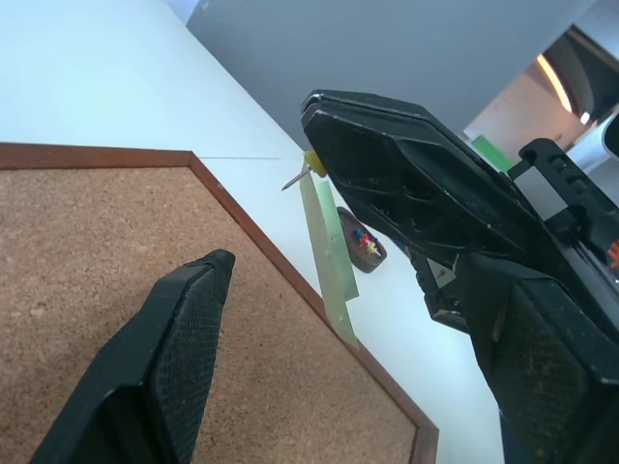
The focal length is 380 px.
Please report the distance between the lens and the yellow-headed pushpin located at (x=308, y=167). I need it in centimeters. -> 9.8 centimetres
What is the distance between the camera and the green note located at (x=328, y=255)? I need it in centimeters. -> 10.5 centimetres
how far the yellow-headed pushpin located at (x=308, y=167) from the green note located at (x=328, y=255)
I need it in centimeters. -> 2.5 centimetres
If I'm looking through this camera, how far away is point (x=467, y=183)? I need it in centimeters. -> 9.5 centimetres
